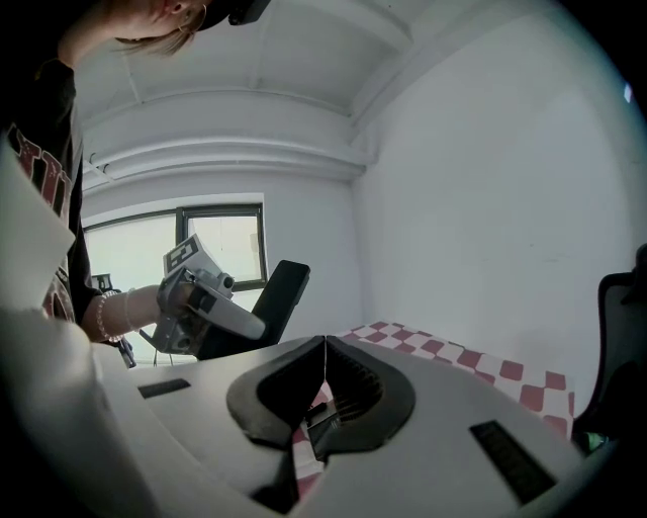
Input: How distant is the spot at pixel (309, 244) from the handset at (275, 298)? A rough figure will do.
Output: Around 1.4 m.
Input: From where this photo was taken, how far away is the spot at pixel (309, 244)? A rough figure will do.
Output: Around 1.6 m.
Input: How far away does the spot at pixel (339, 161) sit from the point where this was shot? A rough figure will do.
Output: Around 1.5 m.
